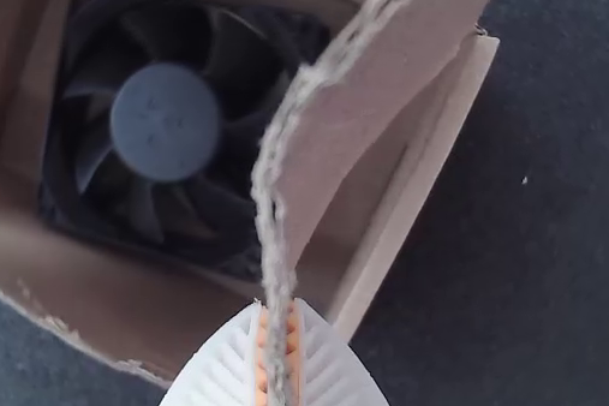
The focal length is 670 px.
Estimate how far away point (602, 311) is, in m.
0.23
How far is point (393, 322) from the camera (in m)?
0.25
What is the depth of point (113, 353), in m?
0.19
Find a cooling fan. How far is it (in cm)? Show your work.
Pixel: (171, 84)
Endpoints: (142, 247), (204, 1)
Apparent size = √((204 − 142)² + (247 − 1)²) = 254 px
Physical size ≈ 9.1 cm
Distance from the camera = focal length × physical size / apparent size = 670 × 9.1 / 254 = 24.0 cm
